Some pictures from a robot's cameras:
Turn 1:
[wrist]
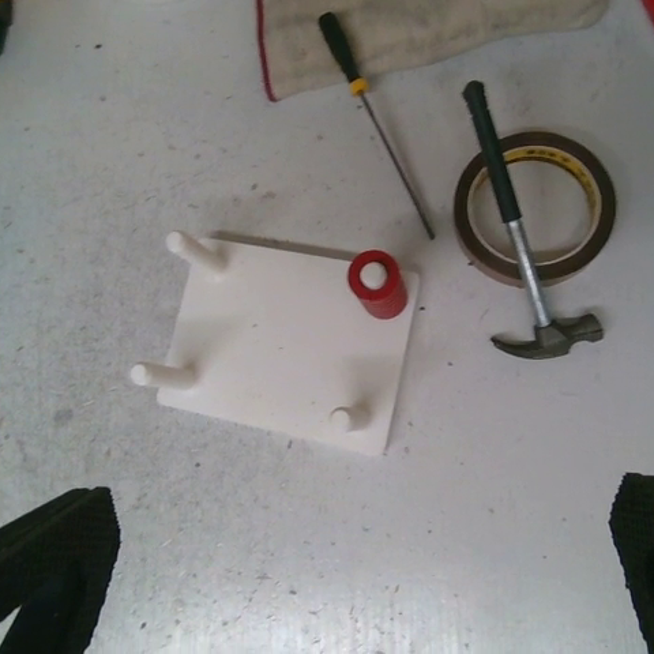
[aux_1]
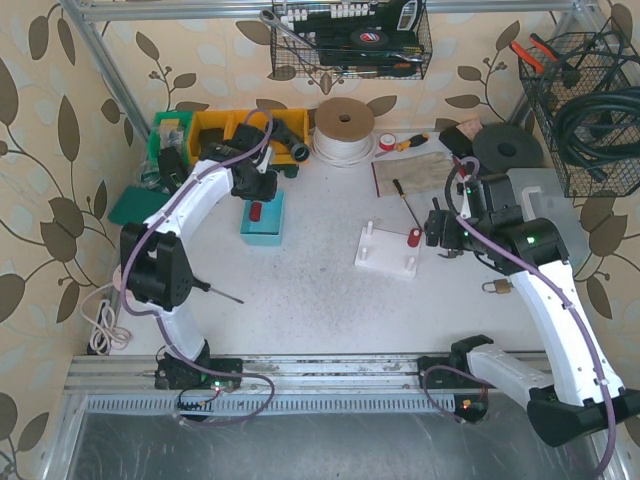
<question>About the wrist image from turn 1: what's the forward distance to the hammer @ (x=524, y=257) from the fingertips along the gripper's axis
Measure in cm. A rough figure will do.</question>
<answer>23</answer>
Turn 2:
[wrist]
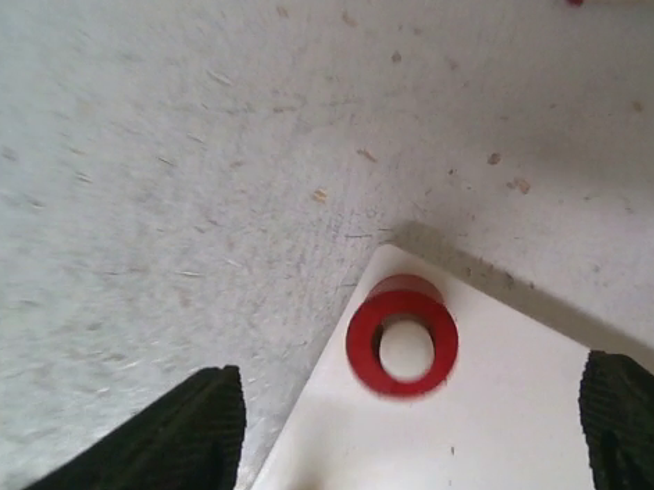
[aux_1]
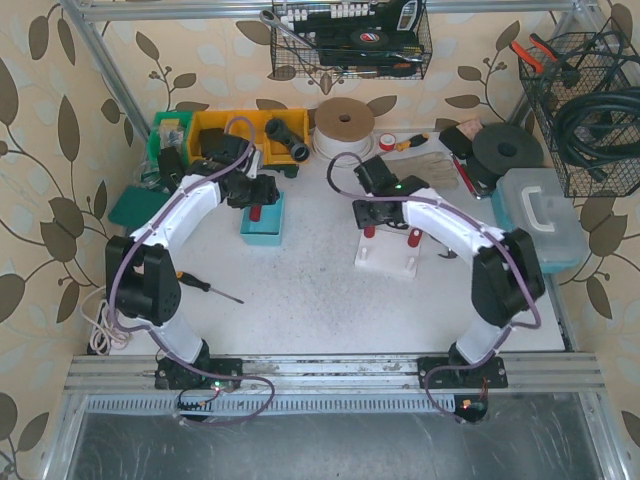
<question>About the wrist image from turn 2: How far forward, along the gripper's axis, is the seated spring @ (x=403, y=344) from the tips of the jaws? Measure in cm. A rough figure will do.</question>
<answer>3</answer>
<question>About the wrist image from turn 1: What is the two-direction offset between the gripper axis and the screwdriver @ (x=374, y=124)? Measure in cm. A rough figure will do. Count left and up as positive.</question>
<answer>(-1, 3)</answer>
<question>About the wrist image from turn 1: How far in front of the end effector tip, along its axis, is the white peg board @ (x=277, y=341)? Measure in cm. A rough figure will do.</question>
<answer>24</answer>
